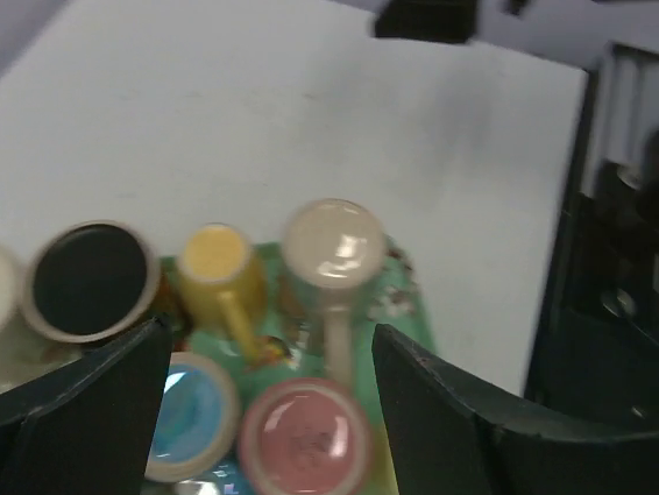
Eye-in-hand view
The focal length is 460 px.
Would a 10 centimeters advance of the gripper leave its fingertips short of the spot where they're even with the pale yellow cup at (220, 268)?
Answer:
yes
Is the handle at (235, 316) on the left-hand side of the gripper?
Answer:
yes
From the camera's view, compared with the handle, is the mug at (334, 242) right or left?
Answer:
right
To reach the pale yellow cup, which way would the mug need to slide across the image, right or left?
Answer:
left
moving the gripper 24 centimeters forward: do the fingertips end up short of the handle?
Answer:
no
